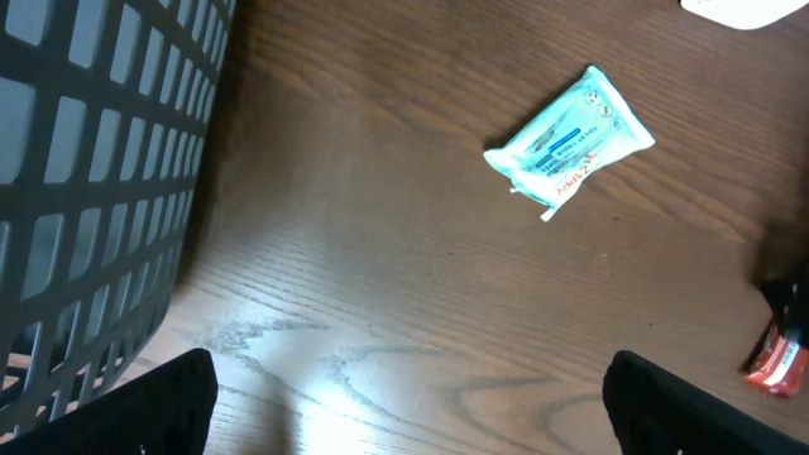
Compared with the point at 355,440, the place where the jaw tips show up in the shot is higher.
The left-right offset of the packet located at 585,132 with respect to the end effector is 15 centimetres right.
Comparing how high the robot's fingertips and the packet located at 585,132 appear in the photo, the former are lower.
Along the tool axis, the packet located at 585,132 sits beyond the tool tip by 27 centimetres.
